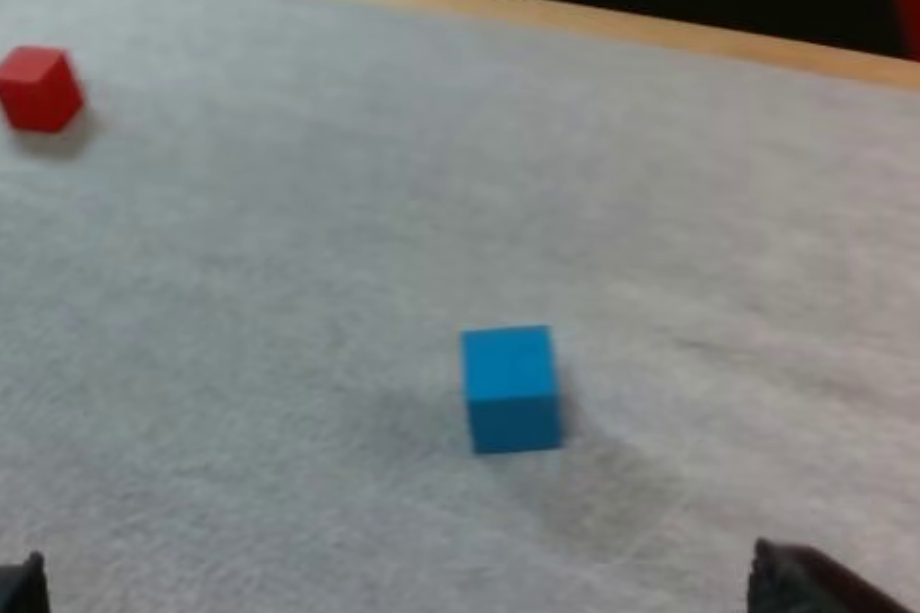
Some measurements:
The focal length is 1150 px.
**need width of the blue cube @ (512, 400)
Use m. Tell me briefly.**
0.038m, roughly.

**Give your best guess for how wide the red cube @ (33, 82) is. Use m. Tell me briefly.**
It's about 0.048m across.

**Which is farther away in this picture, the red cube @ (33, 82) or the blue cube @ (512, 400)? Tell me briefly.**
My answer is the red cube.

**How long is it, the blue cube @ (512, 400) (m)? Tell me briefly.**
Approximately 0.055m.

